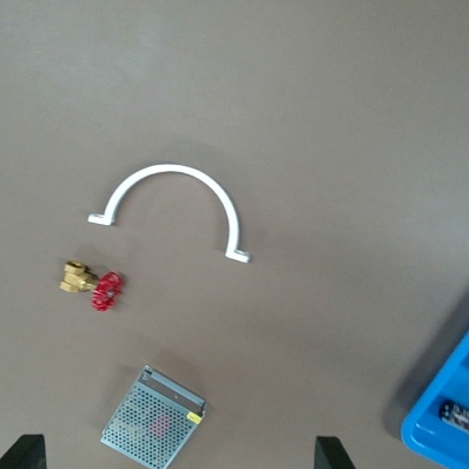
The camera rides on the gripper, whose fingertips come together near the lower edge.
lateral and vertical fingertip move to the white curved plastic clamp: left: 116 mm; up: 111 mm
